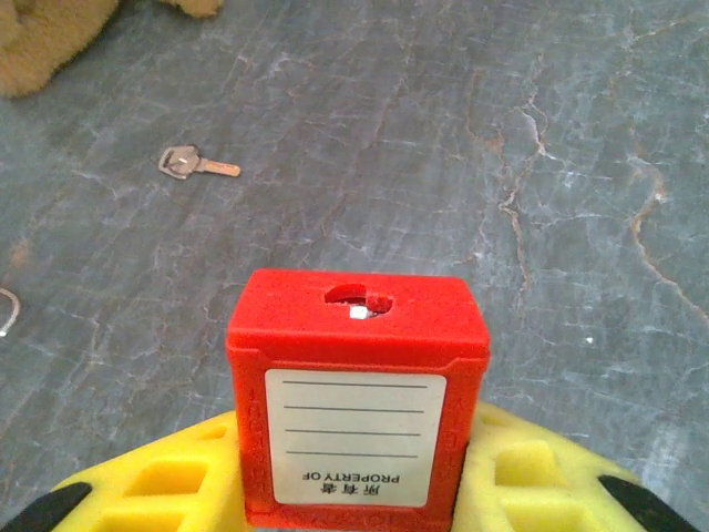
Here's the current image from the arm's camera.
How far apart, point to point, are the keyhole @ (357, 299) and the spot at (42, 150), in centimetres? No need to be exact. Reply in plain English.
In the real scene, the keyhole @ (357, 299) and the spot at (42, 150) are separated by 31 centimetres, point to point.
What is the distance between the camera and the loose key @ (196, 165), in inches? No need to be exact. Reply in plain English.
The loose key @ (196, 165) is at a depth of 11 inches.
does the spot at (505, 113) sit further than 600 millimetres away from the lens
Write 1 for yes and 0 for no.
0
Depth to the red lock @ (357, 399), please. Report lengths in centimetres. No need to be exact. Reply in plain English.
Looking through the camera, the red lock @ (357, 399) is about 7 centimetres away.
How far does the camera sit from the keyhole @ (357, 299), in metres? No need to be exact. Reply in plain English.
In this image, the depth of the keyhole @ (357, 299) is roughly 0.08 metres.
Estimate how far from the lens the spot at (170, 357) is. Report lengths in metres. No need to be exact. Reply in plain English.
From the viewpoint of this photo, the spot at (170, 357) is 0.21 metres away.
